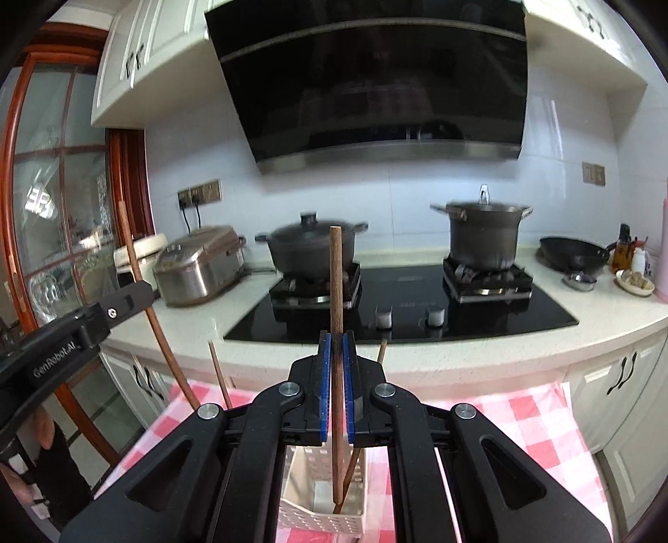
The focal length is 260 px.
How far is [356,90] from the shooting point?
0.590 metres

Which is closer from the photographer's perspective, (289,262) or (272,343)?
(272,343)

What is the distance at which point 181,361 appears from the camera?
0.488 metres

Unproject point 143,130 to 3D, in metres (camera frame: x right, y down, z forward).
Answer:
(-1.026, -0.778, 0.924)

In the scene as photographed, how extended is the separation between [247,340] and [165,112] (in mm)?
1163

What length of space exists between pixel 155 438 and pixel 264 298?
48.2cm

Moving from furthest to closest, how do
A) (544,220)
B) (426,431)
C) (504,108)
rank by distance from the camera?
(544,220) > (504,108) > (426,431)

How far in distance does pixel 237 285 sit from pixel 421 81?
896mm

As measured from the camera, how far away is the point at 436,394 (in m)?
0.399

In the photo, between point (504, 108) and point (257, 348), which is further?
point (504, 108)

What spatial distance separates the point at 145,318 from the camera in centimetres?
68.6

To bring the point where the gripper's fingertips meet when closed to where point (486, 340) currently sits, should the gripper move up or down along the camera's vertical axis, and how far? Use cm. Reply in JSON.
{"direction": "down", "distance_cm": 8.3}

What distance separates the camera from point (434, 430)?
6.6 cm

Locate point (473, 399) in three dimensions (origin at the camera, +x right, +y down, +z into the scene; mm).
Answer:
(256, 228, 390)

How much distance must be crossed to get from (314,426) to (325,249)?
54.2 cm

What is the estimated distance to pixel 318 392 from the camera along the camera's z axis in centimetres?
8.0

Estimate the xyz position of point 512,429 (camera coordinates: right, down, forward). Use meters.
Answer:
(0.296, 0.257, 0.300)

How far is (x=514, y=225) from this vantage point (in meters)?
0.497

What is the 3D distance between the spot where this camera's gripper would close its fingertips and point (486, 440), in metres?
0.088

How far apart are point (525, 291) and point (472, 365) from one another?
317 millimetres

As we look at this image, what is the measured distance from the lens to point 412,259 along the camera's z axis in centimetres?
88.5

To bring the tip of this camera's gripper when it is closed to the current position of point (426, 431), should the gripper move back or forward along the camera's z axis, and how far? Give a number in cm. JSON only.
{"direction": "back", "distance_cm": 7.0}

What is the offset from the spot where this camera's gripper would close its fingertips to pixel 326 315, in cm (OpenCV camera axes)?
(-2.2, 5.4, 46.6)

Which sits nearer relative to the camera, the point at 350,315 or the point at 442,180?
the point at 350,315

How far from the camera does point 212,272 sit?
0.752 metres

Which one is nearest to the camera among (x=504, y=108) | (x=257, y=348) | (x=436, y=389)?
(x=436, y=389)

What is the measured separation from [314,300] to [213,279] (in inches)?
14.12
